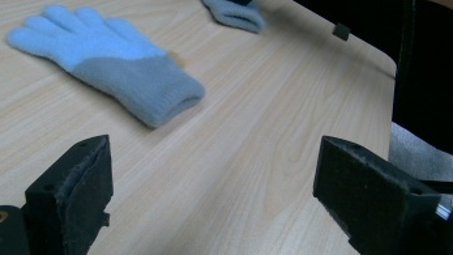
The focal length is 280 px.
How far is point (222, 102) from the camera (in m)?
0.22
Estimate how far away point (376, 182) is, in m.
0.07
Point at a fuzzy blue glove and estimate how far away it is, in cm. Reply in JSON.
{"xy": [95, 46], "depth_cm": 19.6}
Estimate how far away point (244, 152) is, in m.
0.19
